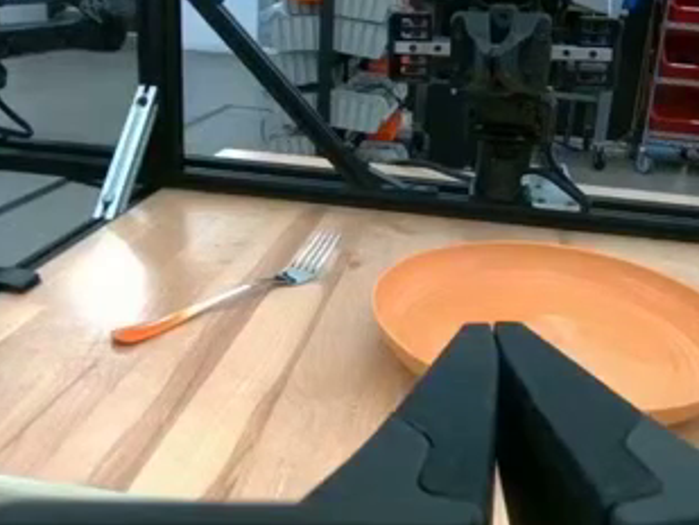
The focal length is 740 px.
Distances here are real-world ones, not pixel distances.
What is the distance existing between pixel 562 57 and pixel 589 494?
1.832ft

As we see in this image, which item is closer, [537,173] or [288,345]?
[288,345]

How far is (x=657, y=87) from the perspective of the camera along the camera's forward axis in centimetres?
365.0

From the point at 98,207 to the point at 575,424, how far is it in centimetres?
68.5

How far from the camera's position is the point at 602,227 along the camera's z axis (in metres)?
0.707

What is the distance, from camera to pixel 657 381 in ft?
1.470

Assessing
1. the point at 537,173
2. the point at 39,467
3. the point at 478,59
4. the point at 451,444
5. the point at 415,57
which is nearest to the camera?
the point at 451,444

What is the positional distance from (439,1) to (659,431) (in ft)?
1.806

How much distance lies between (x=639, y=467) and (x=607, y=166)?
154.13 inches

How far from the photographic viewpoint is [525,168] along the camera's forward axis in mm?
724

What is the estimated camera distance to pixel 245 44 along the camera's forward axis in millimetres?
709

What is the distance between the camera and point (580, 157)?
12.386ft

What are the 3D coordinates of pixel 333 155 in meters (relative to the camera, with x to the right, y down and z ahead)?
(-0.014, -0.110, 0.748)

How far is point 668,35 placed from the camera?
11.638ft

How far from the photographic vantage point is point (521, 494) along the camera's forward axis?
0.282 ft

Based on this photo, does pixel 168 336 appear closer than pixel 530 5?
Yes

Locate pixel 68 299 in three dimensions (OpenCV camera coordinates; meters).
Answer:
(-0.195, 0.026, 0.535)

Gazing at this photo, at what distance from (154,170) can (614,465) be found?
747 mm

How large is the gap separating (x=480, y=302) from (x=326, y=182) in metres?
0.290

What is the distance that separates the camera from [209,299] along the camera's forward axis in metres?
0.539

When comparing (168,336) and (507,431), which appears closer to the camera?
(507,431)

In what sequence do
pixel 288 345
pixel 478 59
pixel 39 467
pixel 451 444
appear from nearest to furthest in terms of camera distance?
pixel 451 444 < pixel 39 467 < pixel 288 345 < pixel 478 59

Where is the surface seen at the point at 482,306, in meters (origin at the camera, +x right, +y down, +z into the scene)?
(0.099, 0.032, 0.537)
